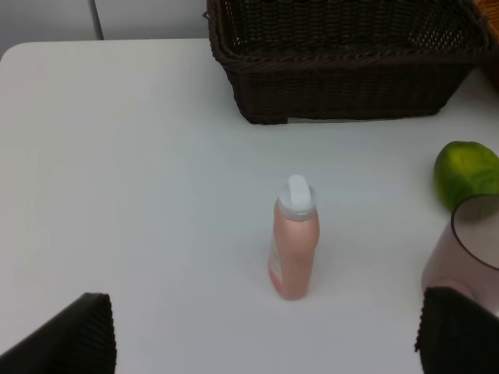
Lining up the fingers on the dark basket at (299, 58) means moving them forty-two millimetres to the right and fourteen millimetres up.
For the fingertips to be even with the green fruit at (466, 167), the arm must advance three hundred seven millimetres.
The approach depth from the fingertips to the pink bottle at (295, 241) is about one hundred ninety-seven millimetres.
The left/right gap between the gripper fingers and the mauve cup at (463, 262) measures one hundred forty-five millimetres to the right.
The mauve cup at (463, 262) appears at a camera distance of three hundred thirty-four millimetres.
With respect to the gripper tips, the lateral displacement of the pink bottle at (295, 241) is twenty-eight millimetres to the right.
